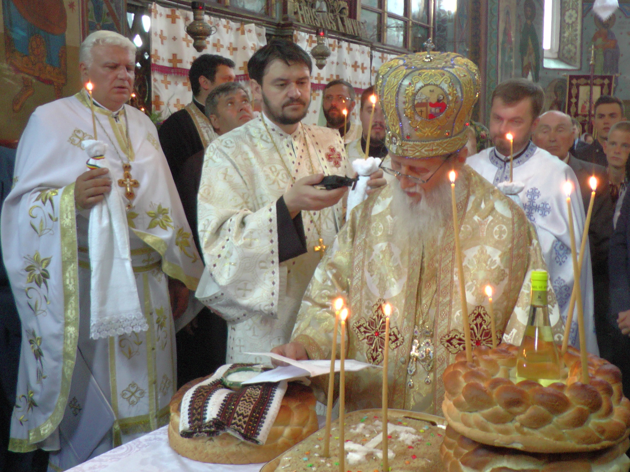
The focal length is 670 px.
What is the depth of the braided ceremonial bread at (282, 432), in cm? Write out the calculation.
Edges: (170, 417), (318, 427)
Physical size ≈ 35.9 cm
Apparent size = √((318 − 170)² + (427 − 417)²) = 148 px
Distance from the camera = focal length × physical size ÷ apparent size = 670 × 35.9 ÷ 148 = 162.5 cm
